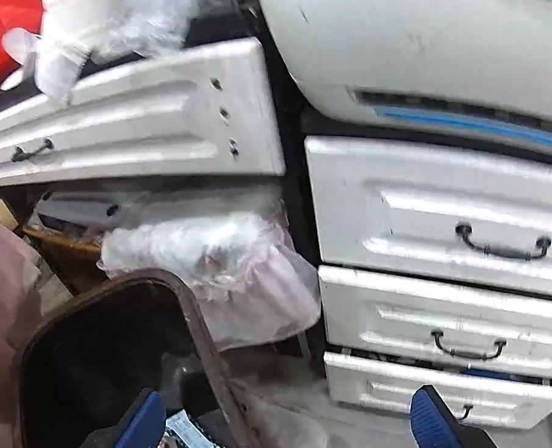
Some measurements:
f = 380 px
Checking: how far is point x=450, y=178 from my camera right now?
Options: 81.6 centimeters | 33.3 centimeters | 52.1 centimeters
33.3 centimeters
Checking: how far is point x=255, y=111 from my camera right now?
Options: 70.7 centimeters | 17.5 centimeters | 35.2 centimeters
35.2 centimeters
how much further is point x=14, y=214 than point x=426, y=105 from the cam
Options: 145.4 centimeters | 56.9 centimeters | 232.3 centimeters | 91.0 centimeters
56.9 centimeters
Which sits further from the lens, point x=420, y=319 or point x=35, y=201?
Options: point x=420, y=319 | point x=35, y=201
point x=35, y=201
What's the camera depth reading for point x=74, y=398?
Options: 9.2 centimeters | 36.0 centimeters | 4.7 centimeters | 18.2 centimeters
36.0 centimeters
